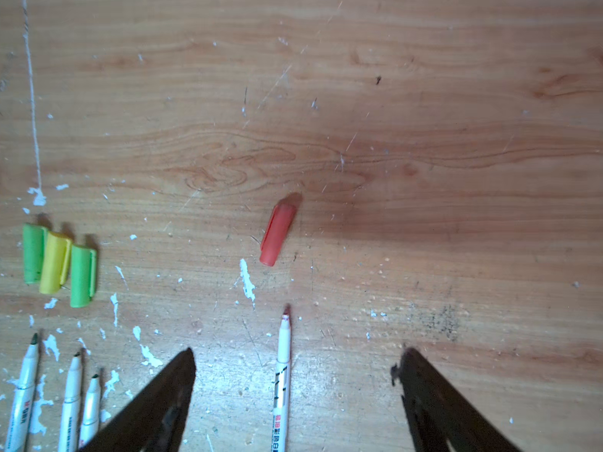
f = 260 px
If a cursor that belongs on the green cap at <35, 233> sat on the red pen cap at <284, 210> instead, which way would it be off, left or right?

right

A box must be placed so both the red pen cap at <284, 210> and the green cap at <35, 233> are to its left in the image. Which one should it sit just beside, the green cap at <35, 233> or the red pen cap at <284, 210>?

the red pen cap

